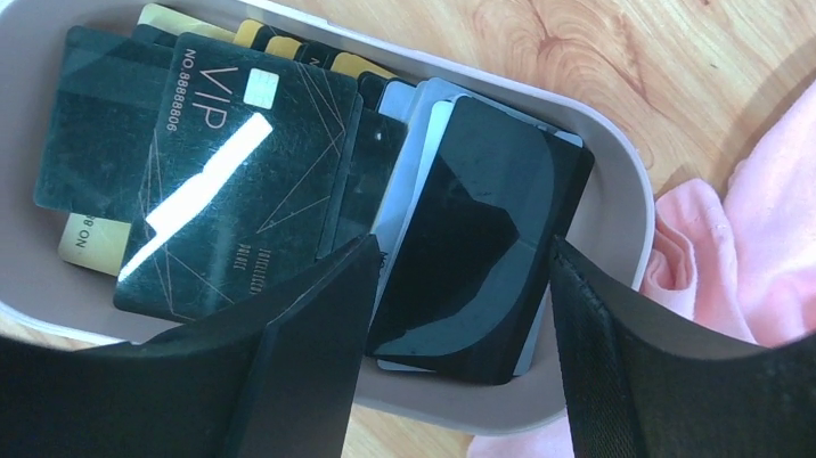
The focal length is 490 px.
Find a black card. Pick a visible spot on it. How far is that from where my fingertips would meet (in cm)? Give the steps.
Where the fingertips would meet: pixel (457, 246), depth ~ 14.9 cm
Black card: pixel (255, 122), depth ~ 14.8 cm
Ahead = object depth - fingertip depth = 14.8 - 14.9 = -0.1 cm
Right of the fingertips ~ -6.1 cm
Down from the fingertips ~ -3.8 cm
Total distance = sqrt(ahead**2 + right**2 + down**2) = sqrt((-0.1)**2 + (-6.1)**2 + (-3.8)**2) = 7.2 cm
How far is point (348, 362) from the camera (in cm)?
11.7
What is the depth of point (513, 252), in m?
0.162
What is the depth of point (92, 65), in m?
0.142
